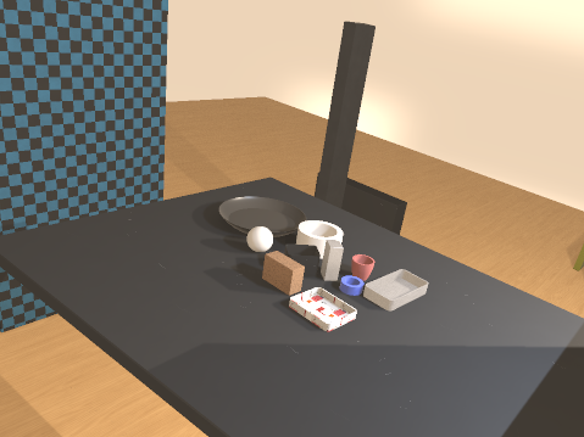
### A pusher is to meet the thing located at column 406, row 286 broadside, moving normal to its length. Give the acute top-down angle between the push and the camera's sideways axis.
43 degrees

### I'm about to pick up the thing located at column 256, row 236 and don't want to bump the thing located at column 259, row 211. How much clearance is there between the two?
13 millimeters

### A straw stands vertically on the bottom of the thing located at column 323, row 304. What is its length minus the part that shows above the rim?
14 millimeters

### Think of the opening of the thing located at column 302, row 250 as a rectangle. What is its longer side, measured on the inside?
63 millimeters

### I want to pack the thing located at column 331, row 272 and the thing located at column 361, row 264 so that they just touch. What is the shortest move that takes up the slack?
32 millimeters

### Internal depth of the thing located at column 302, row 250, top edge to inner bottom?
47 millimeters

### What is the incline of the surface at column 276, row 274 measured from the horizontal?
90 degrees

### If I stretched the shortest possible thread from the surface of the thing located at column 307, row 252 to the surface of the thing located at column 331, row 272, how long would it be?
11 millimeters

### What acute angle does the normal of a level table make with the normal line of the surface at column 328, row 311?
0 degrees

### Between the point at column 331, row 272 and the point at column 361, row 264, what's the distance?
66 millimeters

